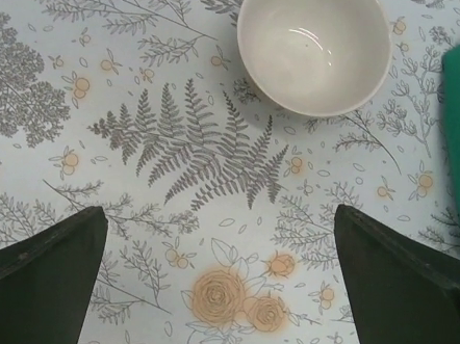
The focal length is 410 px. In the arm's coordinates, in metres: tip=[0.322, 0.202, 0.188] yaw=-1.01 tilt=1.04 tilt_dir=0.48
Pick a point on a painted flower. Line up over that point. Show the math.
Painted flower: pixel (216, 289)
Going straight down, the gripper lands at: (191, 224)
Gap right in the image ~ 0.020 m
Gap up in the image ~ -0.048 m
Image right, in the arm's axes = (cos(yaw), sin(yaw)) = (cos(-1.01), sin(-1.01)) = (0.532, -0.847)
Image up, in the arm's axes = (-sin(yaw), cos(yaw)) = (0.847, 0.532)
Move = gap right * image right + gap up * image up = 0.020 * (0.532, -0.847) + (-0.048) * (0.847, 0.532) = (-0.030, -0.042) m
New position = tip + move = (0.322, 0.202) + (-0.030, -0.042) = (0.292, 0.160) m
Distance to move = sqrt((-0.030)**2 + (-0.042)**2) = 0.052 m
Lined up to begin with (within 0.02 m)? 0.052 >= 0.02, so no
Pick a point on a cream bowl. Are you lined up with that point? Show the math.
Cream bowl: pixel (313, 36)
Going straight down, the gripper lands at: (191, 224)
Gap right in the image ~ 0.103 m
Gap up in the image ~ 0.160 m
Image right, in the arm's axes = (cos(yaw), sin(yaw)) = (cos(-1.01), sin(-1.01)) = (0.532, -0.847)
Image up, in the arm's axes = (-sin(yaw), cos(yaw)) = (0.847, 0.532)
Move = gap right * image right + gap up * image up = 0.103 * (0.532, -0.847) + 0.160 * (0.847, 0.532) = (0.190, -0.002) m
New position = tip + move = (0.322, 0.202) + (0.190, -0.002) = (0.512, 0.200) m
Distance to move = sqrt(0.190**2 + (-0.002)**2) = 0.190 m
Lined up (within 0.02 m)? 0.190 >= 0.02, so no
